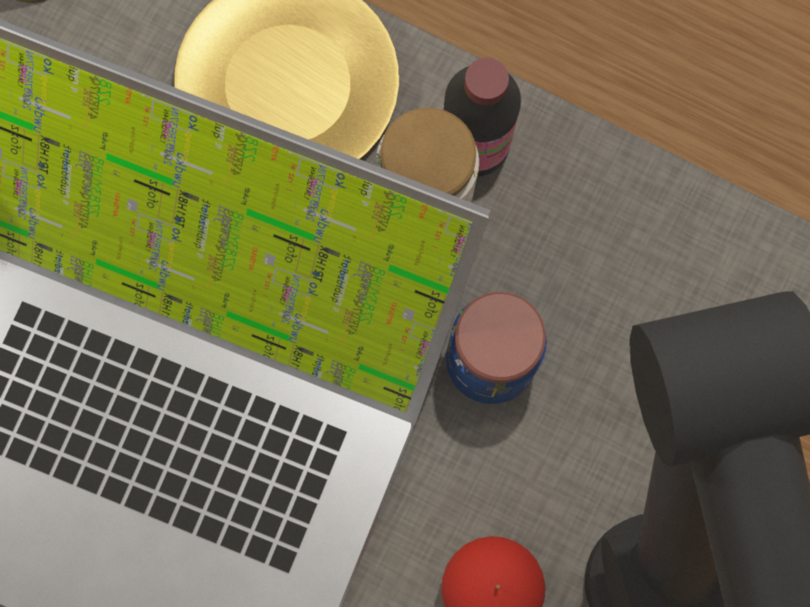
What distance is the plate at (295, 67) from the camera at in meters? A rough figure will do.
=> Approx. 1.18 m
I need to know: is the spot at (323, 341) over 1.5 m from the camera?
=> No
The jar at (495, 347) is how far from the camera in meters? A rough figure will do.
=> Approx. 1.04 m
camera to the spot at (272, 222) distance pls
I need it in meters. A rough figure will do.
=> Approx. 1.02 m
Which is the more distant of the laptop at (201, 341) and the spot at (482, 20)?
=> The spot at (482, 20)
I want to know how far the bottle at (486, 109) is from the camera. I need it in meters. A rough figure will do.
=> Approx. 1.05 m
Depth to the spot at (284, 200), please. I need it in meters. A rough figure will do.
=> Approx. 1.00 m
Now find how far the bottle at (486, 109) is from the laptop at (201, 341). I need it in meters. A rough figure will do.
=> Approx. 0.28 m
